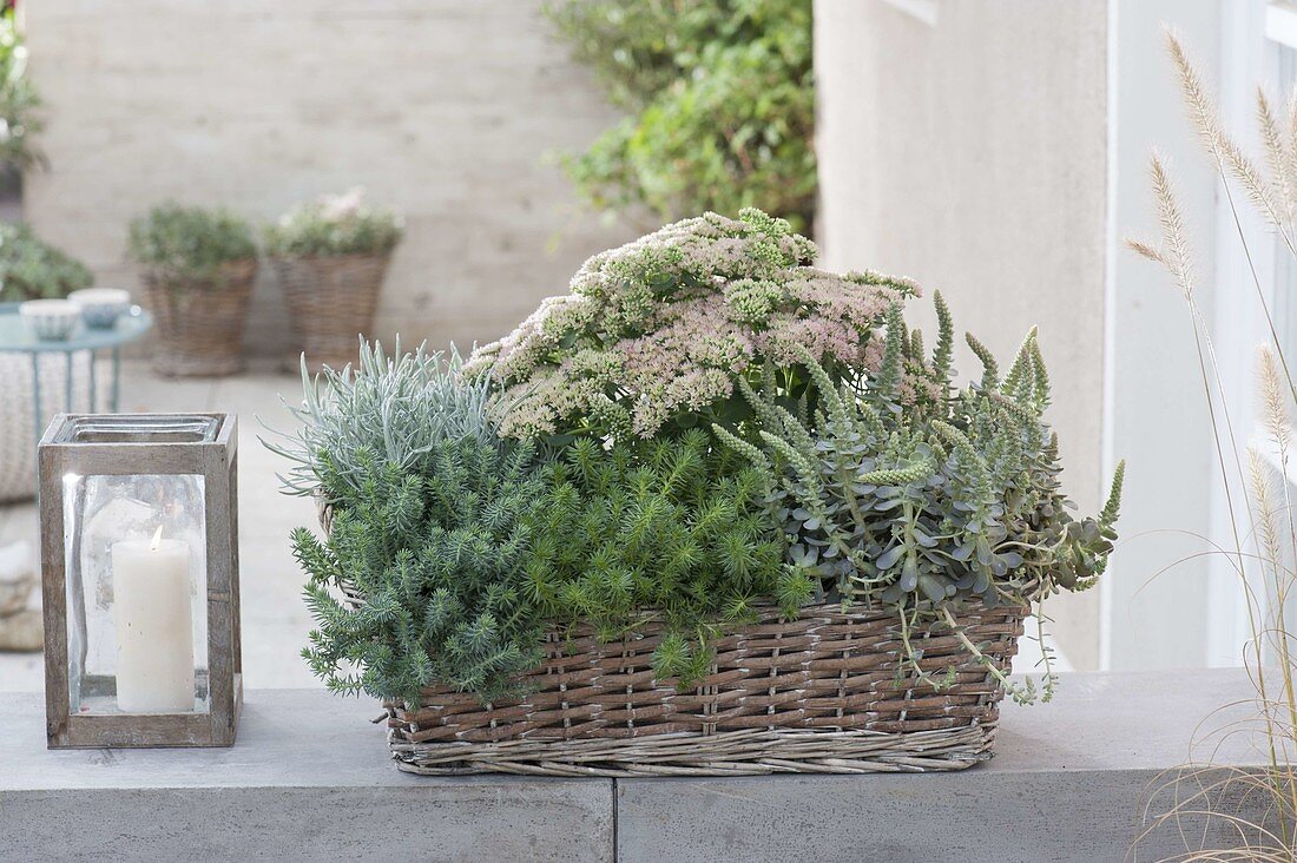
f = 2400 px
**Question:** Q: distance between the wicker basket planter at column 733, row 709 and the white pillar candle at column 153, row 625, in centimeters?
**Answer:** 44.9

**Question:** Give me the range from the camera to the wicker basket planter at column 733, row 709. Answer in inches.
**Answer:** 70.9

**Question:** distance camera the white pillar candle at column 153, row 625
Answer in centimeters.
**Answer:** 184.3

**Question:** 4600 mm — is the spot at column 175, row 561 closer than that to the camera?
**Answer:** yep

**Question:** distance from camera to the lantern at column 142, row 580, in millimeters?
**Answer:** 1838

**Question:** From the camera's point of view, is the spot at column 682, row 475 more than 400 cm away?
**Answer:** nope

